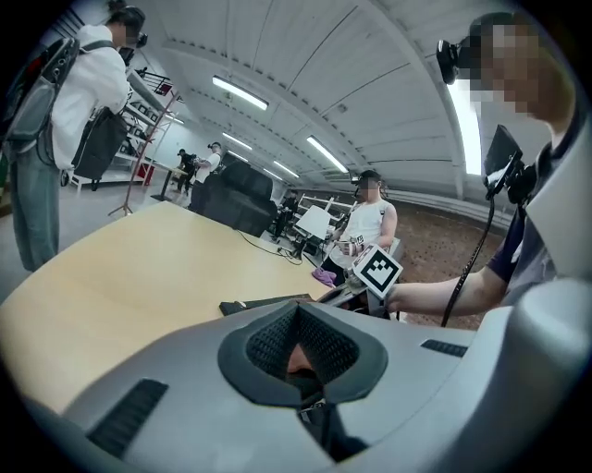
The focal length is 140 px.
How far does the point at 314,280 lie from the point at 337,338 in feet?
2.204

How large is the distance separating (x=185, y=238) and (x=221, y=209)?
44.6cm

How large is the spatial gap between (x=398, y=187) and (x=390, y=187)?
217 millimetres

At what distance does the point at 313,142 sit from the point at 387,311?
3.184m

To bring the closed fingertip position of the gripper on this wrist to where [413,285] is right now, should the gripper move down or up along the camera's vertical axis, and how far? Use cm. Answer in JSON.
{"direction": "down", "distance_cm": 4.5}

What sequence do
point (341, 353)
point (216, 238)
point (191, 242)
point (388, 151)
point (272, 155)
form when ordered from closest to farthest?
point (341, 353) → point (191, 242) → point (216, 238) → point (388, 151) → point (272, 155)

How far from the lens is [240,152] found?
15.906 feet

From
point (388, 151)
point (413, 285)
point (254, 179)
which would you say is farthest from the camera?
point (388, 151)

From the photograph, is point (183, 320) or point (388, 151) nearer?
point (183, 320)

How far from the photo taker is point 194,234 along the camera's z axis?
0.481 meters

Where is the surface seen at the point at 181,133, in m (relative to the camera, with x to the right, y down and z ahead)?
(-4.529, -4.031, 3.860)

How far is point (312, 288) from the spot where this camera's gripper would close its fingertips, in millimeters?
511

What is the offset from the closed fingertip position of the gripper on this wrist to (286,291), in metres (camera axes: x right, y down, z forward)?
(-0.041, 0.141, 0.346)

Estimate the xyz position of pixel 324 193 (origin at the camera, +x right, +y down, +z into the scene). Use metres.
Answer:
(0.990, -1.452, 4.738)

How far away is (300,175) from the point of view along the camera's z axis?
16.534 feet

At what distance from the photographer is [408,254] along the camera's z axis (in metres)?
2.363

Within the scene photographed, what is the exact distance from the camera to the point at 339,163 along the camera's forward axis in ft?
9.455

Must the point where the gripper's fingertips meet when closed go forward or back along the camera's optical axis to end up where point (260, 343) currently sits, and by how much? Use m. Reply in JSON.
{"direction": "back", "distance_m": 0.044}

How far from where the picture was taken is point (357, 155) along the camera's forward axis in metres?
2.702

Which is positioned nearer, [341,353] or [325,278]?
[341,353]

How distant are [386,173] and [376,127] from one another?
133.7cm

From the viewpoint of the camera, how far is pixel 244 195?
855mm

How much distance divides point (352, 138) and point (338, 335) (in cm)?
324.0

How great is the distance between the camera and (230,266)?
42.6cm

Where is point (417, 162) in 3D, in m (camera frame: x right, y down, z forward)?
(2.177, -1.305, 1.858)

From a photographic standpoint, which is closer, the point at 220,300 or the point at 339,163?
the point at 220,300

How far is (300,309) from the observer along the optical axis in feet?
0.326
